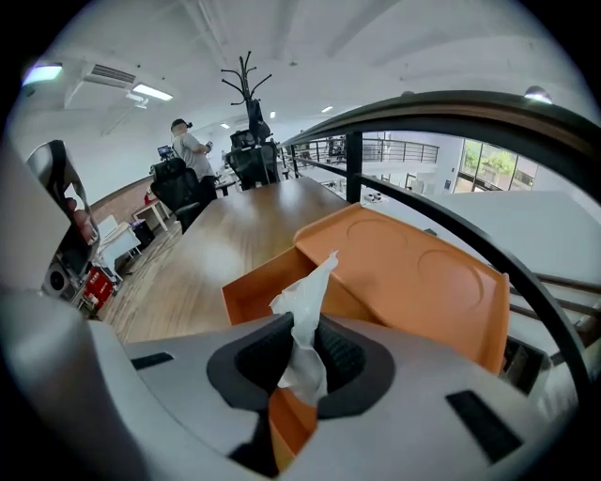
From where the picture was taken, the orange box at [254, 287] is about 20 cm away.
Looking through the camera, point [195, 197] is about 123 cm away.
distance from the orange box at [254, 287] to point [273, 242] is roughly 14 cm
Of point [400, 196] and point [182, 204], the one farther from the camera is point [182, 204].
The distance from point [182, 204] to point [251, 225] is 130 cm.
